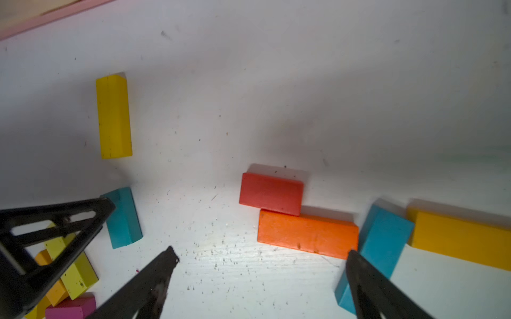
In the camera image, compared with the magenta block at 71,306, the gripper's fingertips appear higher.
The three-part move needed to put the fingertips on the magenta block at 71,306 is 22.6cm to the left, 16.3cm down and 5.7cm forward.
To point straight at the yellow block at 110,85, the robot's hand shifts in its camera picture up.
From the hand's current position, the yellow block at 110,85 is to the left.
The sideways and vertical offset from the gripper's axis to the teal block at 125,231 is 14.7cm to the left and 7.1cm down.
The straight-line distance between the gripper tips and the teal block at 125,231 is 18.2cm.
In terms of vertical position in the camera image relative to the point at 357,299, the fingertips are further up.
